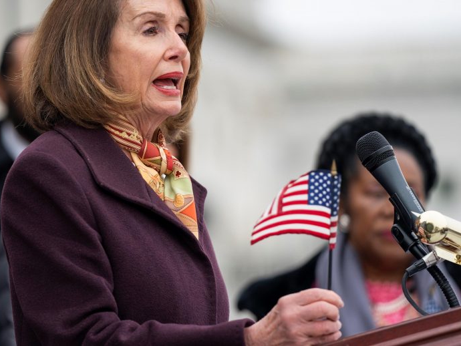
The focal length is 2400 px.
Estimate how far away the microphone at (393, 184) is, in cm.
611.7
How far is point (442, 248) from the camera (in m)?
6.044
